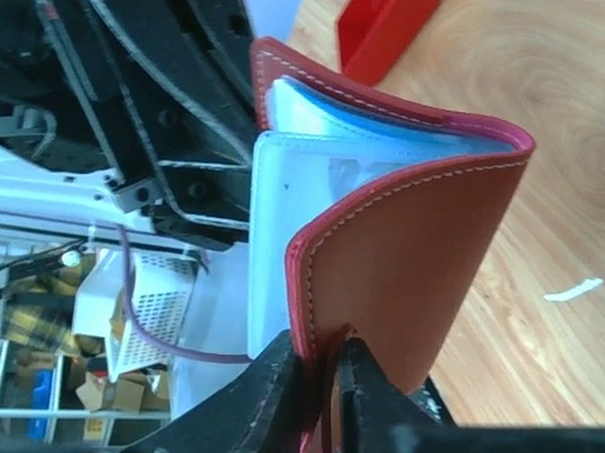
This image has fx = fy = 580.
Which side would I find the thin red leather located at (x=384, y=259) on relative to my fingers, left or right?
From the hand's current position, the thin red leather located at (x=384, y=259) is to the right.
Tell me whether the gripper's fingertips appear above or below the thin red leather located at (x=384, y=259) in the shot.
In the shot, the gripper's fingertips are below the thin red leather located at (x=384, y=259).
